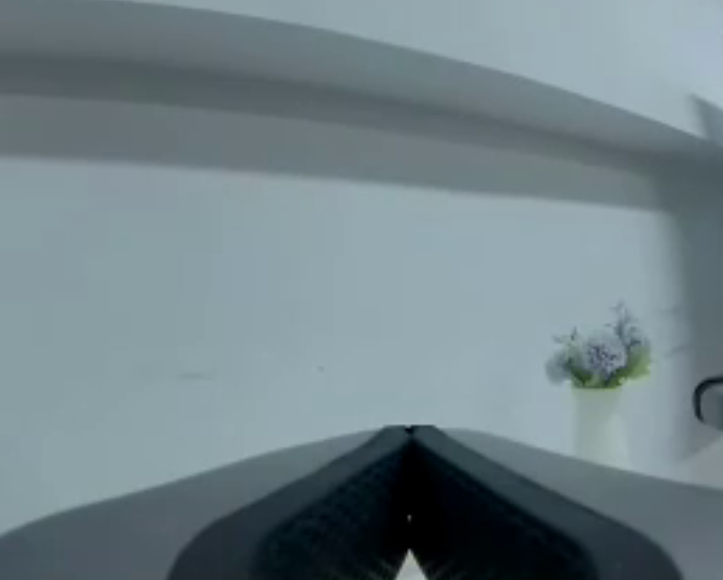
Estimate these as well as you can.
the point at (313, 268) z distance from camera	64.4 cm
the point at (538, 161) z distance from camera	83.1 cm
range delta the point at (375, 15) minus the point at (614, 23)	-22.0 cm
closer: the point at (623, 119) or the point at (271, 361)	The point at (271, 361)
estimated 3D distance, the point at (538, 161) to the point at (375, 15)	49.3 cm
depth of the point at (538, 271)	80.2 cm
